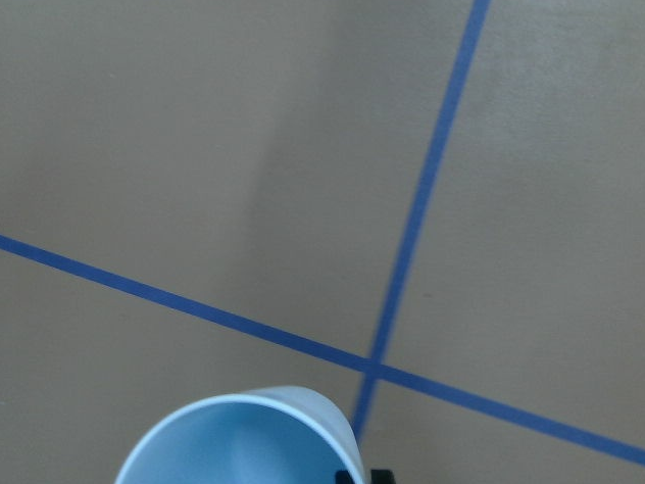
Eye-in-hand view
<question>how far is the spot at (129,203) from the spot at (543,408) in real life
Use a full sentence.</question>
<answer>The straight-line distance between the spot at (543,408) and the spot at (129,203) is 0.325 meters.</answer>
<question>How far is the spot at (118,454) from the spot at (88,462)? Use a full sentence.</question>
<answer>The real-world distance between the spot at (118,454) and the spot at (88,462) is approximately 0.026 meters.</answer>
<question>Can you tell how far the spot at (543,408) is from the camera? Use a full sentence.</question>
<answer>The z-distance from the camera to the spot at (543,408) is 0.308 meters.</answer>
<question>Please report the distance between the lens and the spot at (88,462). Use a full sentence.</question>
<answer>In this image, the depth of the spot at (88,462) is roughly 0.359 meters.</answer>
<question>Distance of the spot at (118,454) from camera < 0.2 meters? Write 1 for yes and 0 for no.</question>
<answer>0</answer>
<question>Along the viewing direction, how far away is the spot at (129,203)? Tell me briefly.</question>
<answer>The scene depth at the spot at (129,203) is 0.354 meters.</answer>
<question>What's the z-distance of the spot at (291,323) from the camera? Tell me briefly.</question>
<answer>The scene depth at the spot at (291,323) is 0.335 meters.</answer>
